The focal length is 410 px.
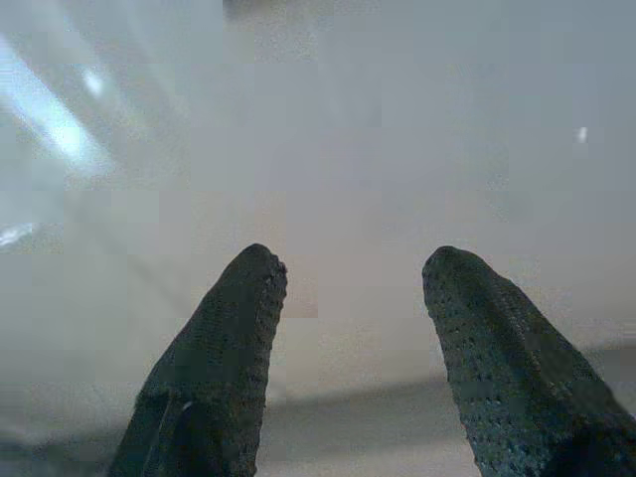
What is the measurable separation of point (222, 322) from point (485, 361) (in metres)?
0.047

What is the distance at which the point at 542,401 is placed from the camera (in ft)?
0.189

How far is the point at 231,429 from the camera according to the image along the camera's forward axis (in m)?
0.062

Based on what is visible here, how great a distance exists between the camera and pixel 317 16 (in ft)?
0.698

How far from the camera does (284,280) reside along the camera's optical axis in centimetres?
10.5

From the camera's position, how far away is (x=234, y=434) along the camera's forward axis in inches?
2.51

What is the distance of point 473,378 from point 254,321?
0.142ft

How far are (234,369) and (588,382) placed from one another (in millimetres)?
54

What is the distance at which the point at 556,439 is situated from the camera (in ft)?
0.181

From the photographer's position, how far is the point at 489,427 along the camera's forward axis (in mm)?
71

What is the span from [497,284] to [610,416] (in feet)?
0.092

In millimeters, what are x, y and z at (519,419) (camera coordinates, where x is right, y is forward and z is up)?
(30, 61, -28)

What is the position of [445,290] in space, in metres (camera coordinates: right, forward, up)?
(0.028, 0.090, -0.012)

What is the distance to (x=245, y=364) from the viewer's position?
68 millimetres

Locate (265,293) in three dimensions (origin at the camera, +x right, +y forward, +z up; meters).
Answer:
(-0.011, 0.083, -0.011)

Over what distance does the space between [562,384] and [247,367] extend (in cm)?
4.9

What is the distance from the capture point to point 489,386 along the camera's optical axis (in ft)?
0.229
